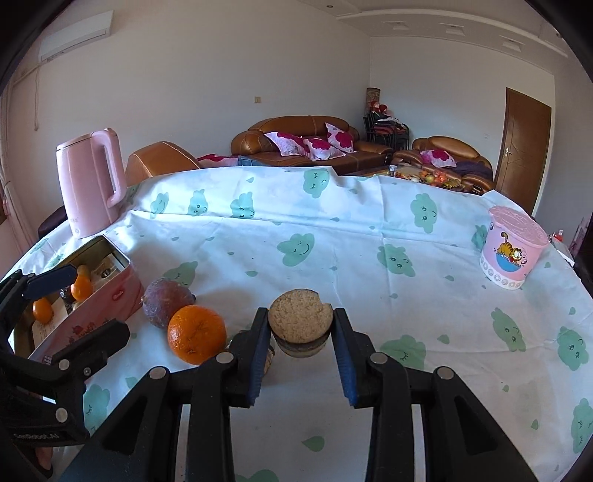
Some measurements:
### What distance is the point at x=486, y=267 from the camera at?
The camera is separated from the point at x=486, y=267 by 23.8 centimetres.

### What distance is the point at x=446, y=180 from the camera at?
The camera is separated from the point at x=446, y=180 by 155.5 centimetres.

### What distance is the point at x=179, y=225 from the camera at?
The camera is separated from the point at x=179, y=225 by 34.7 centimetres.

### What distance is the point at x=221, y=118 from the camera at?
The camera is separated from the point at x=221, y=118 by 207.8 centimetres.

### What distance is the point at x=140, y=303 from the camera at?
The camera is separated from the point at x=140, y=303 by 20.1 centimetres.

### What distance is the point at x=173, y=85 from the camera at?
The camera is separated from the point at x=173, y=85 by 151.8 centimetres.

